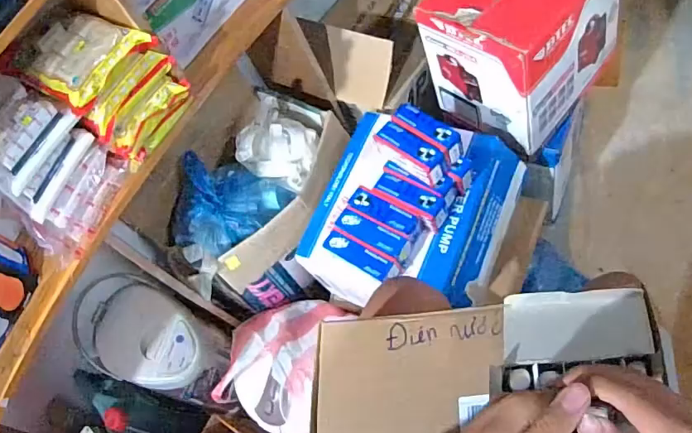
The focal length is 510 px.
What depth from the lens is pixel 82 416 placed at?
0.946 metres

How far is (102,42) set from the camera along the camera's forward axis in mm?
609

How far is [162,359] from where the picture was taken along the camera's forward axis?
0.857 m

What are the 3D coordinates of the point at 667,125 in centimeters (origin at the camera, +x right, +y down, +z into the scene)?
(86.4, -23.3, 116.4)

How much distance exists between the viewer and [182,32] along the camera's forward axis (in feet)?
2.491

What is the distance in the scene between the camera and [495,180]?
839 mm

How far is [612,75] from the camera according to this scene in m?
1.298

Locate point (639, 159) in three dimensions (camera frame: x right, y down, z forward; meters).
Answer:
(0.745, -0.136, 1.142)

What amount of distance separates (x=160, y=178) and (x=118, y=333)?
0.321 meters

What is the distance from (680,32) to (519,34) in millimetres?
1020

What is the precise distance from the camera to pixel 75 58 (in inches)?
23.50

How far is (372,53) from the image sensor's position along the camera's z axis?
0.944m

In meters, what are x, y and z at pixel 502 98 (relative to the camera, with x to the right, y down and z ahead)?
(0.262, -0.196, 0.809)

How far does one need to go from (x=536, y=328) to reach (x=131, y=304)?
2.621 ft

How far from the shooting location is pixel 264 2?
0.835m
